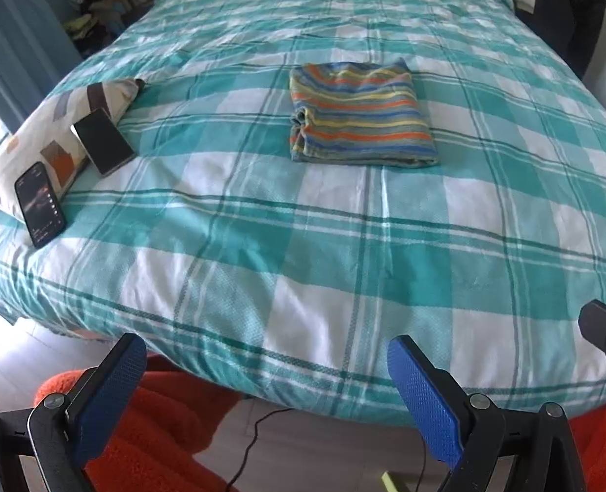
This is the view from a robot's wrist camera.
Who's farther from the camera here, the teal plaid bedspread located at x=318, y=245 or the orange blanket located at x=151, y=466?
The teal plaid bedspread
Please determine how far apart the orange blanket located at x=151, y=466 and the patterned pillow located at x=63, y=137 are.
56.5 cm
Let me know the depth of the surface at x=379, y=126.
39.9 cm
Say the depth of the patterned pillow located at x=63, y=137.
41.2 cm
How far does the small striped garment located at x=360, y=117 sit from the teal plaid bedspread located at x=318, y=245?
22.1 cm
